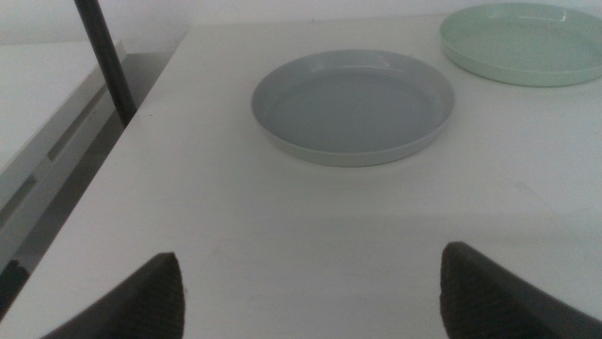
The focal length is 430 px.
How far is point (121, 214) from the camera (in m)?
0.32
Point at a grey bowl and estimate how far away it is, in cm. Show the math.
Location: (353, 105)
Edges: (251, 108), (452, 108)
Apparent span = 452 - 251 = 201 px
Physical span ≈ 18.5 cm
Distance = focal length * physical span / apparent span = 430 * 18.5 / 201 = 39.6 cm
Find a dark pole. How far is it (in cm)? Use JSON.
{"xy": [105, 61], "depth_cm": 40.6}
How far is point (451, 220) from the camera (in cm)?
29.3
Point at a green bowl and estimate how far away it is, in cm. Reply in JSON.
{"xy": [527, 41], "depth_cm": 50.2}
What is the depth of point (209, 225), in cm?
30.6
